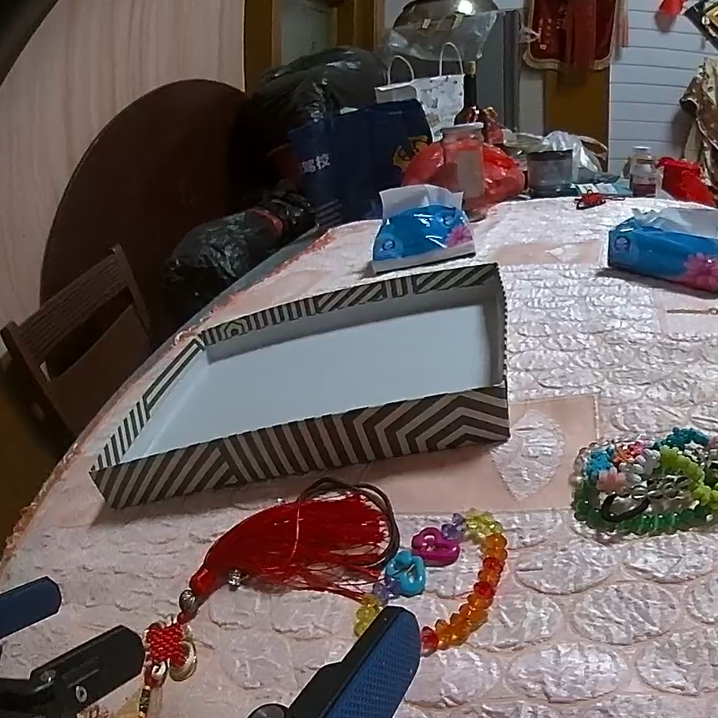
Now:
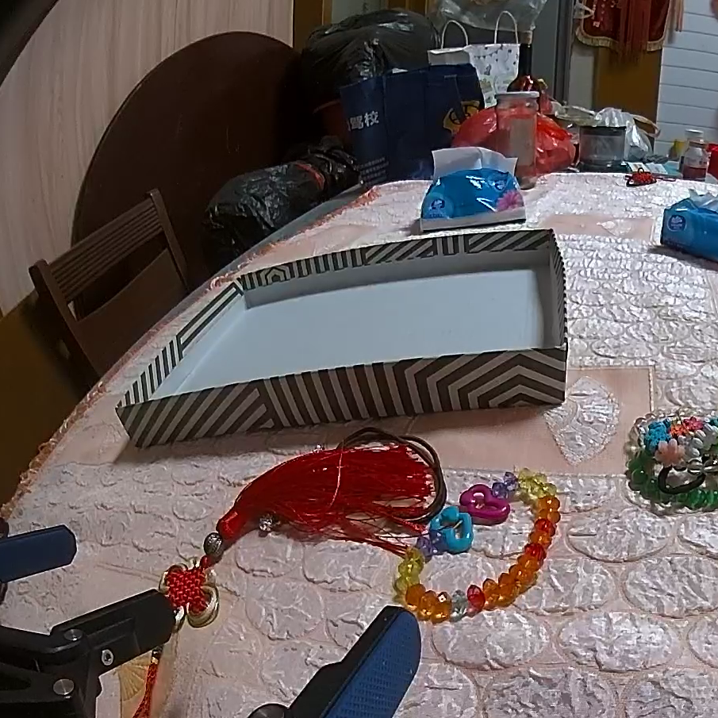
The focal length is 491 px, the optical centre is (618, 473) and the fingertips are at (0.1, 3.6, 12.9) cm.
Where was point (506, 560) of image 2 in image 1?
[458, 600]
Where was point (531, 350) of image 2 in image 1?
[472, 390]
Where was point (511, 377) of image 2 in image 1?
[455, 418]
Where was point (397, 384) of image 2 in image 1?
[348, 433]
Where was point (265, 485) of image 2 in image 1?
[231, 541]
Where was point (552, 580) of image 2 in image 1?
[502, 616]
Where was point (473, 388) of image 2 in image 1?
[420, 432]
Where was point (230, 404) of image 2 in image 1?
[195, 462]
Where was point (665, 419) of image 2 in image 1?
[608, 446]
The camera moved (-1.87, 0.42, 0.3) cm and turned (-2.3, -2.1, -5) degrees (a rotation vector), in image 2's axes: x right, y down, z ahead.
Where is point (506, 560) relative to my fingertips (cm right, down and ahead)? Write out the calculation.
Match in image 1: (458, 600)
Lens distortion: too large to triangulate
Depth by eye ≈ 19.8 cm
Right of the camera = (x − centre x) × depth ÷ focal length = (506 − 618) × 19.8 ÷ 491 = -4.5 cm
Down from the camera = (y − centre y) × depth ÷ focal length = (560 − 473) × 19.8 ÷ 491 = 3.5 cm
Offset = (right, down, depth) − fingertips = (-4.5, 3.5, 19.8) − (0.1, 3.6, 12.9) = (-4.6, -0.1, 6.9) cm
Between the fingers? no
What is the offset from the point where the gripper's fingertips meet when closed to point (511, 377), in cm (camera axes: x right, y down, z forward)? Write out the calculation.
Match in image 1: (455, 418)
Lens distortion: too large to triangulate
Depth by eye ≈ 25.0 cm
Right of the camera ≈ -5.6 cm
Down from the camera ≈ -5.0 cm
Offset = (right, down, depth) − fingertips = (-5.6, -5.0, 25.0) − (0.1, 3.6, 12.9) = (-5.7, -8.6, 12.1) cm
Between the fingers? no
